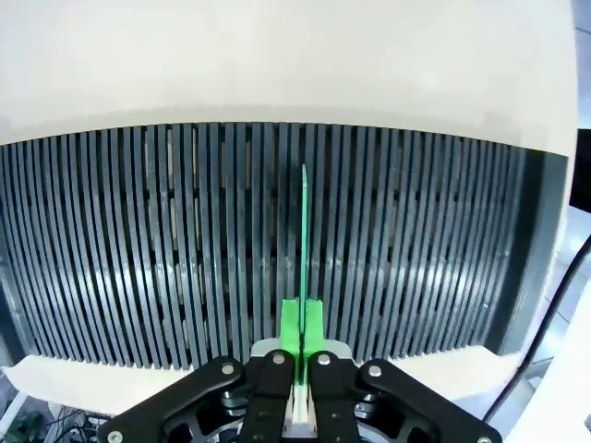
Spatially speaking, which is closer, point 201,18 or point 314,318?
point 314,318

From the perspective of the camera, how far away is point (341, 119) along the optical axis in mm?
211

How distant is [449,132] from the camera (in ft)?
0.731

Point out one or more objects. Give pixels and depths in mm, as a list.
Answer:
- ribbed black rack [138, 240]: 198 mm

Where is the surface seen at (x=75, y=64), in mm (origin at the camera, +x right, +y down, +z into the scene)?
(-154, -116, 174)

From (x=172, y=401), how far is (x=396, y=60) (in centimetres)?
23.3

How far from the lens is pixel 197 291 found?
8.32 inches

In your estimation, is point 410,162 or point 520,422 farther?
point 520,422

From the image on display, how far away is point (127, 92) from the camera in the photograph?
0.613 ft

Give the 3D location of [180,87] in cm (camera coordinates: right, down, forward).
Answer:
(-7.4, -9.2, 19.2)

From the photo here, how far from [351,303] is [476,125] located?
0.170m

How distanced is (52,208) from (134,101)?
9.2 centimetres

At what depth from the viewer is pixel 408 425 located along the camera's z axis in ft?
0.281

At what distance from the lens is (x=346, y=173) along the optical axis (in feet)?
0.659

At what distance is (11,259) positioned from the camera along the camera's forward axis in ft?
0.611

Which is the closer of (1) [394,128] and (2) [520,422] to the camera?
(1) [394,128]

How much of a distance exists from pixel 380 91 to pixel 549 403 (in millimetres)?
596

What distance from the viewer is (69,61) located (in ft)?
0.564
